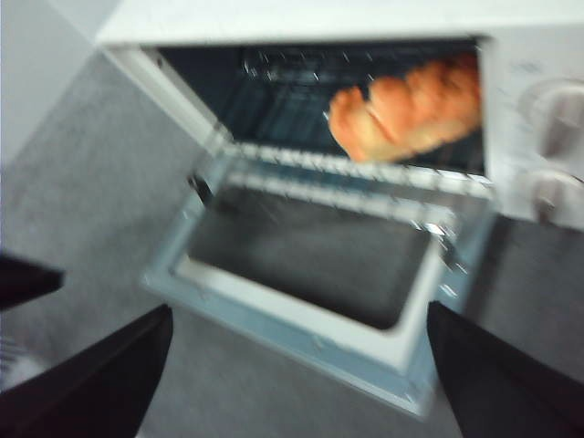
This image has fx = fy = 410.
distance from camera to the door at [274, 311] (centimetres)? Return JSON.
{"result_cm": 33.5}

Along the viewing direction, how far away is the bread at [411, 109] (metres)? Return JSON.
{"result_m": 0.270}

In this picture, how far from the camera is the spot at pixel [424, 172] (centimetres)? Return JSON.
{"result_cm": 31.4}

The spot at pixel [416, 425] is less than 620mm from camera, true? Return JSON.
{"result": true}

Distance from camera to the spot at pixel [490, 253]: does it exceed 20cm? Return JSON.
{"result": true}

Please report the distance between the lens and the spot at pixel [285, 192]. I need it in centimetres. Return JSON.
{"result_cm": 43.2}

